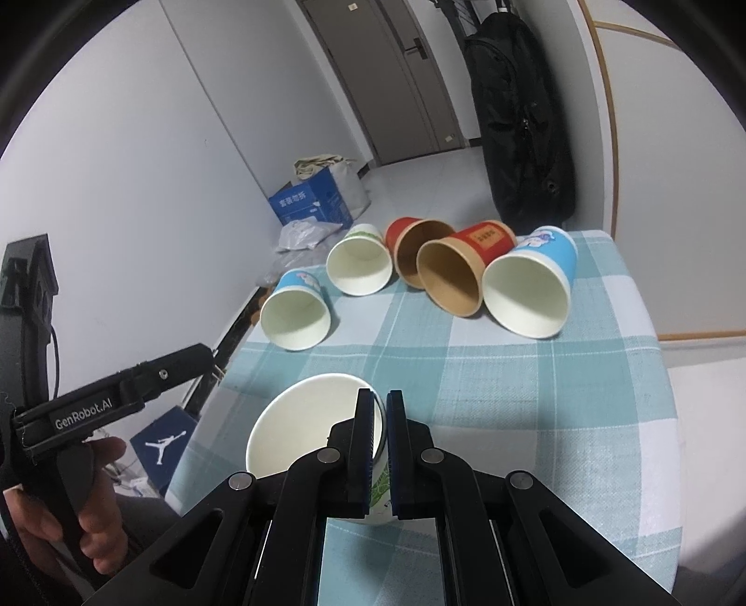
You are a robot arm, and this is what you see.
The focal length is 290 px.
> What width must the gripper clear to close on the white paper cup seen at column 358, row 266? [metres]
0.07m
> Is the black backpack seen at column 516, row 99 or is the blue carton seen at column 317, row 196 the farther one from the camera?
the blue carton
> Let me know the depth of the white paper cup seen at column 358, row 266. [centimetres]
32cm
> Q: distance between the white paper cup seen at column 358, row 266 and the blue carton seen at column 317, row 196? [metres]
1.18m
